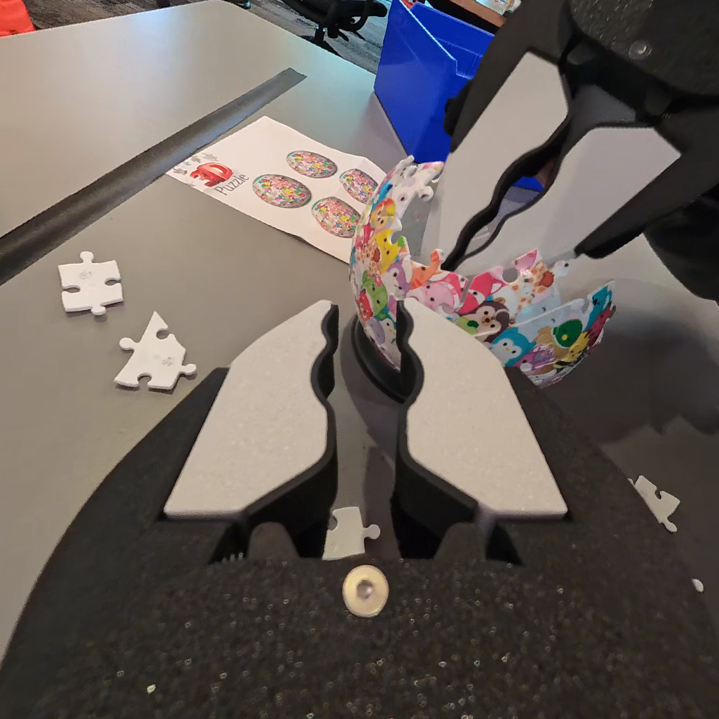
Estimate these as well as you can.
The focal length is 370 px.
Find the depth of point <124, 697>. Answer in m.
0.044 m
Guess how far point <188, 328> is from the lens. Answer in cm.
19.7 cm
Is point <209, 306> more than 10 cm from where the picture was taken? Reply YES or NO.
YES
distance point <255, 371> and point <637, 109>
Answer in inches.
6.1 in
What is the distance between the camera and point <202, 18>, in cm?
43.7 cm
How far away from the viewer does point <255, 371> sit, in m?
0.094 m
